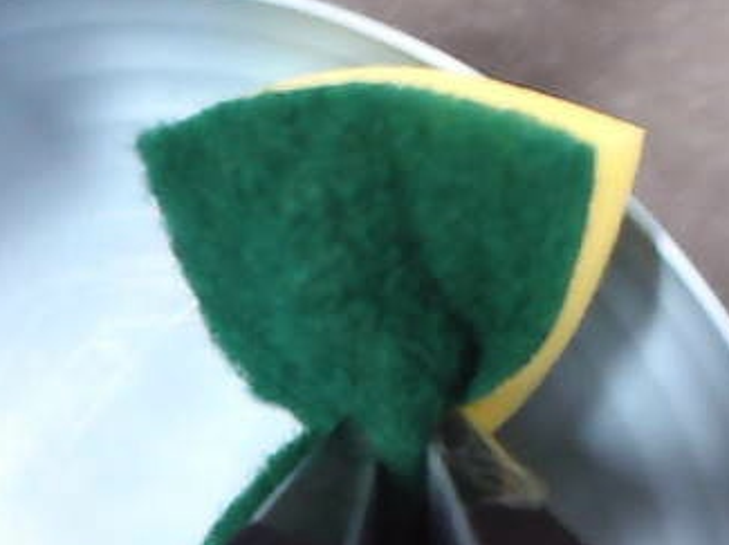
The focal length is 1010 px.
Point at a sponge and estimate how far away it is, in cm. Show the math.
Pixel: (395, 232)
Edges: (149, 176), (579, 320)
Apparent size = √((579 − 149)² + (320 − 176)²) = 453 px
Actual size ≈ 6.8 cm
Depth = focal length × actual size ÷ apparent size = 1010 × 6.8 ÷ 453 = 15.2 cm
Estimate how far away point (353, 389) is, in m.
0.13
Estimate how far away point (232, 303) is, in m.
0.14
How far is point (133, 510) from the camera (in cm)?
22.0
